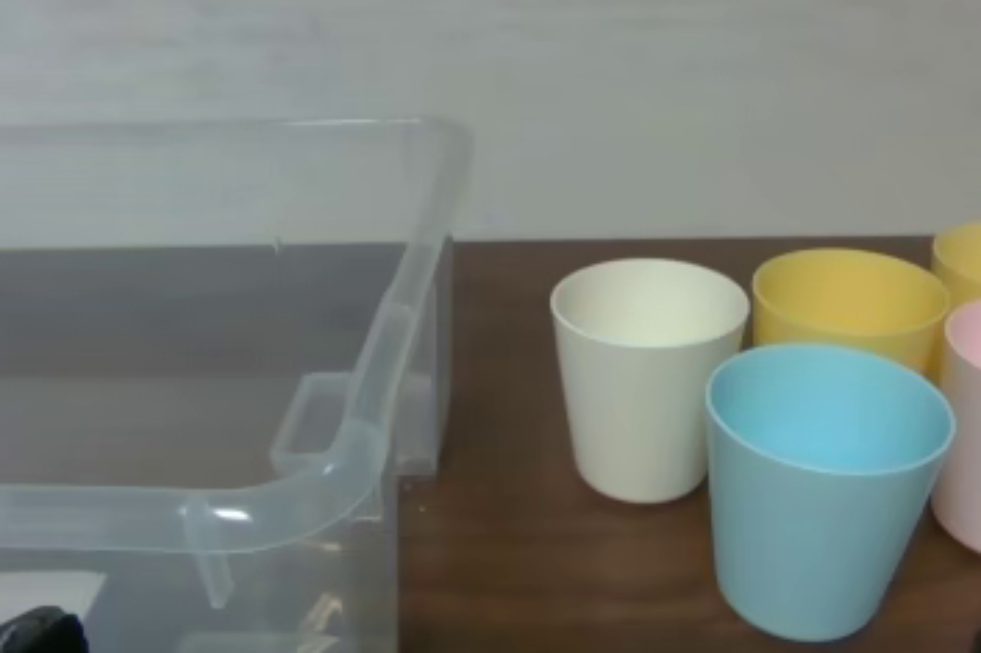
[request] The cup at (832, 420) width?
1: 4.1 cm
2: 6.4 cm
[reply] 2: 6.4 cm
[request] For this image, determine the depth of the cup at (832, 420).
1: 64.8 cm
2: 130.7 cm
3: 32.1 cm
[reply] 3: 32.1 cm
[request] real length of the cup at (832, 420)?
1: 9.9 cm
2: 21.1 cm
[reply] 1: 9.9 cm
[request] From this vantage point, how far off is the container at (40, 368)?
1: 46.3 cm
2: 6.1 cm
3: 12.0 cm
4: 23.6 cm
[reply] 1: 46.3 cm
